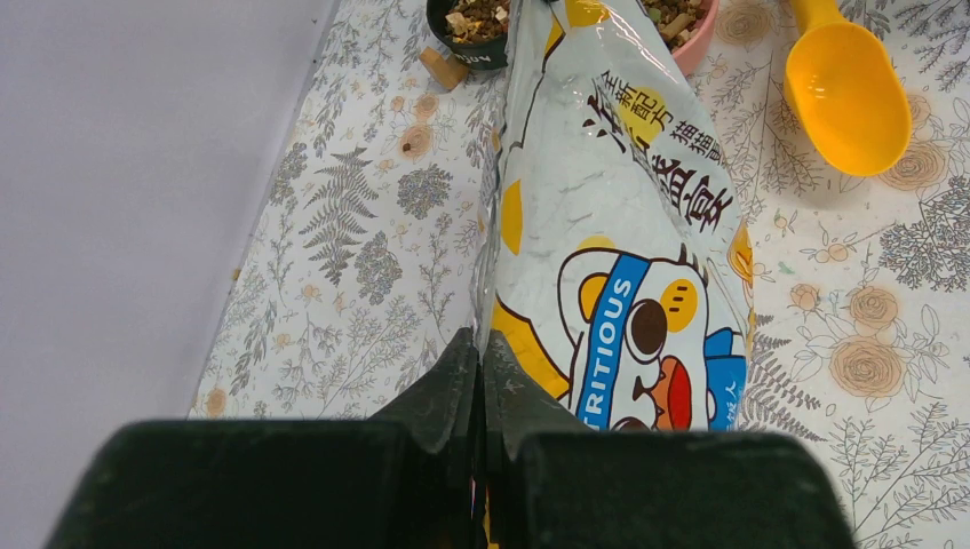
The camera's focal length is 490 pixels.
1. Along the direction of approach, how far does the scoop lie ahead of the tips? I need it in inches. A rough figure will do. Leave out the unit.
10
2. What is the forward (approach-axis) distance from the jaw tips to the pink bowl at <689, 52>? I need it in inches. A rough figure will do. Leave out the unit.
12
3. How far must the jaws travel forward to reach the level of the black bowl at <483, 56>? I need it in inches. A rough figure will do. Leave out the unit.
15
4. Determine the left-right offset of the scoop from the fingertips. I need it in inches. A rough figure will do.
10 right
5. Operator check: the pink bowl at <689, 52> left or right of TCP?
right
